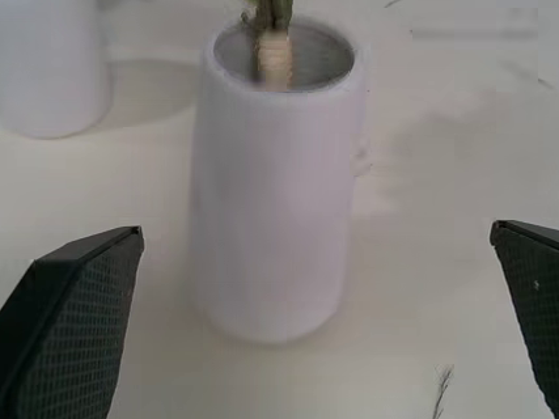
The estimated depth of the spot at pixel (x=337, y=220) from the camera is 21.0 centimetres.
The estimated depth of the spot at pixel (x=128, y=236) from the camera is 9.7 centimetres.
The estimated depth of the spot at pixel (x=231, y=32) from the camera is 19.1 centimetres.
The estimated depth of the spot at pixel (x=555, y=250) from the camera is 8.1 centimetres.
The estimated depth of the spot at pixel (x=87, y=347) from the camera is 7.4 centimetres.
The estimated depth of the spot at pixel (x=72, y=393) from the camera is 7.0 centimetres.
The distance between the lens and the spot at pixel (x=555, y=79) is 42.4 centimetres.
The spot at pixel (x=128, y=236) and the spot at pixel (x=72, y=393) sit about 3.3 centimetres from each other.
